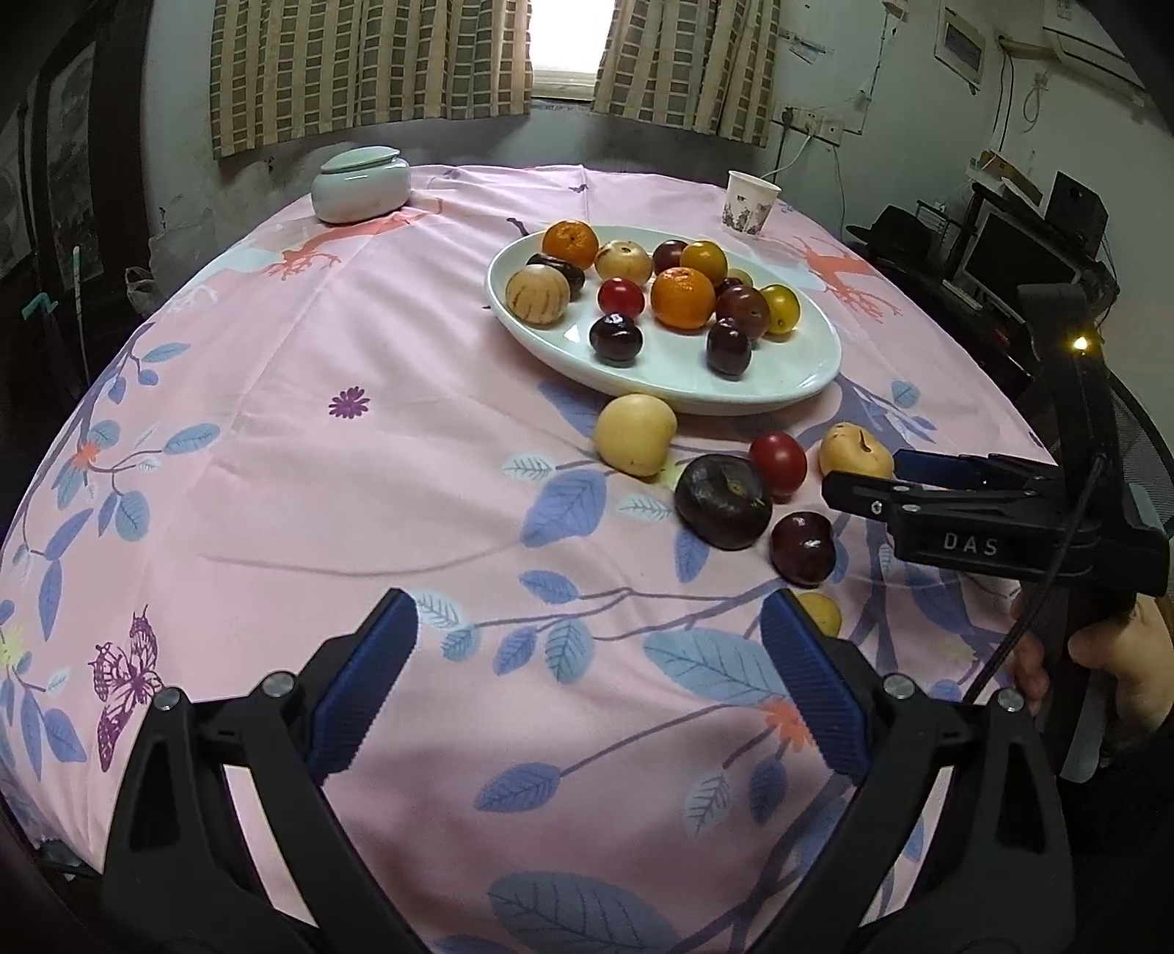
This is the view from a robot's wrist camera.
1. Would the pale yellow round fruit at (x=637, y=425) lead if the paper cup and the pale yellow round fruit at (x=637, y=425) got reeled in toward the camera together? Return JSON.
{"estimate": "yes"}
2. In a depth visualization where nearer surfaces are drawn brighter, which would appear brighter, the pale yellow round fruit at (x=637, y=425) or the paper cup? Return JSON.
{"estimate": "the pale yellow round fruit"}
